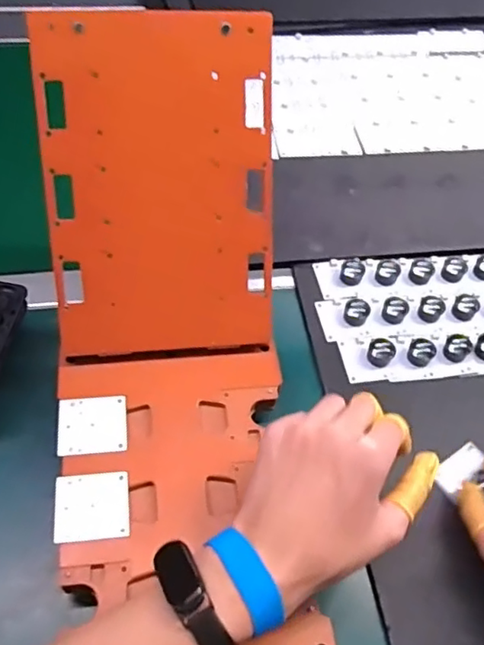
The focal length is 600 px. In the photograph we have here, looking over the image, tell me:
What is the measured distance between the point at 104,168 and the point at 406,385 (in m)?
0.299

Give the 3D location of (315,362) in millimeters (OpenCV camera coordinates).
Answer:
(63, 34, 510)

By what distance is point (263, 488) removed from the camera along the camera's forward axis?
336 millimetres

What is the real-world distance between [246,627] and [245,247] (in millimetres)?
258

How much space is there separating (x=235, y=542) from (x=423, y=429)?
0.216 meters

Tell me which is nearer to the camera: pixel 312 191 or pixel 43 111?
pixel 43 111

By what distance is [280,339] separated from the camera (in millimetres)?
520

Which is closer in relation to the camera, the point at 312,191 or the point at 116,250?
the point at 116,250

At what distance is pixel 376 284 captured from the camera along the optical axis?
0.566 metres

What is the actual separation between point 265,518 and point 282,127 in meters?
0.469

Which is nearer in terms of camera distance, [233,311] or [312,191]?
[233,311]

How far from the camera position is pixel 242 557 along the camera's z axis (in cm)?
32.1

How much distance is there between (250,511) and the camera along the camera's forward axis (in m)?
0.336

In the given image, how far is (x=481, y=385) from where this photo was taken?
0.511 metres

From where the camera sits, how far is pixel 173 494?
15.85 inches

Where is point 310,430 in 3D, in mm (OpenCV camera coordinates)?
(39, 62, 341)

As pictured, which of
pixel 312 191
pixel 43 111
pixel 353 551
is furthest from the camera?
pixel 312 191

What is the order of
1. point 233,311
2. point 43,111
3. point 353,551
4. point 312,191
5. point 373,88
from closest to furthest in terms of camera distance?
point 353,551 → point 43,111 → point 233,311 → point 312,191 → point 373,88

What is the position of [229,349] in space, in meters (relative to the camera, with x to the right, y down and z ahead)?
(-0.010, 0.021, 0.464)

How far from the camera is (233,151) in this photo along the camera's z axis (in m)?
0.428

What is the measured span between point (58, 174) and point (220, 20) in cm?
14.9

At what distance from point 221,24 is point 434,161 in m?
0.346

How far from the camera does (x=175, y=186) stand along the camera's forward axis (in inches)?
16.80
